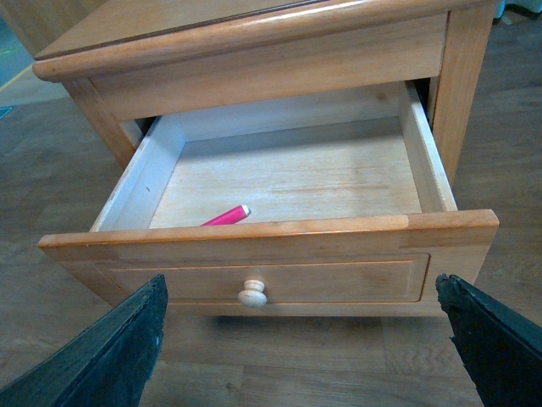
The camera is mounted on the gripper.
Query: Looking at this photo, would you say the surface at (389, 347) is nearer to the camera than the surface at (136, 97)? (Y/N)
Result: N
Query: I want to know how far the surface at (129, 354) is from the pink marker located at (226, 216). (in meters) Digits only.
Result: 0.33
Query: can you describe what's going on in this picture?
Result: a wooden piece of furniture stands on a wood-look floor with its drawer pulled open. the drawer is nearly empty, with just a pink item lying near the front. two dark gripper fingers reach in from the bottom corners.
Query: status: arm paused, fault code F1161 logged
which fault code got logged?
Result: F1161
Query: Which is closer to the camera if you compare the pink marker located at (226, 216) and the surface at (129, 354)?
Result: surface at (129, 354)
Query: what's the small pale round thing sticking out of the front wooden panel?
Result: a drawer knob
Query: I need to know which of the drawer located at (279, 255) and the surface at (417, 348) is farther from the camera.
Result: surface at (417, 348)
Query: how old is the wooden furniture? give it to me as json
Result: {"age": null, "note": "can't tell from a photo"}
